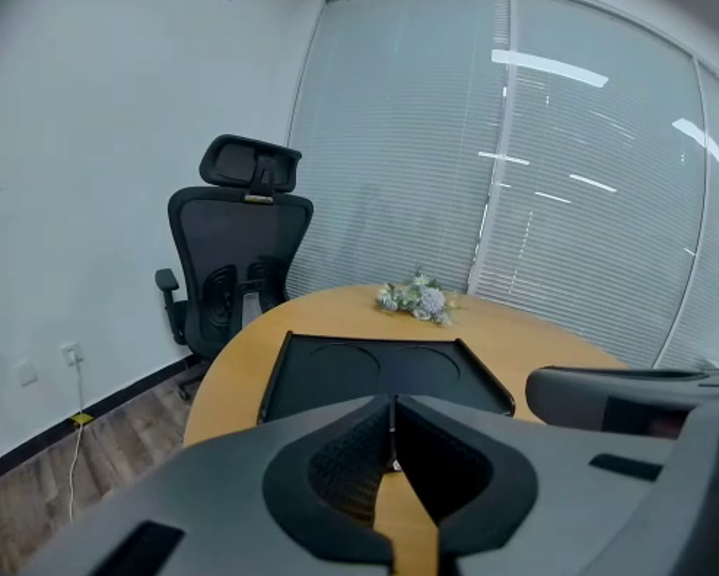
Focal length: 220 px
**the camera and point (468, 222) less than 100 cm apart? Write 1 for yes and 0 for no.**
1

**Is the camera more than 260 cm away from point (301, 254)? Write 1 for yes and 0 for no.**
0

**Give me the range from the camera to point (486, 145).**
Depth: 66.9 cm.

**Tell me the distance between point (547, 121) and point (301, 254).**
Around 126.4 cm.

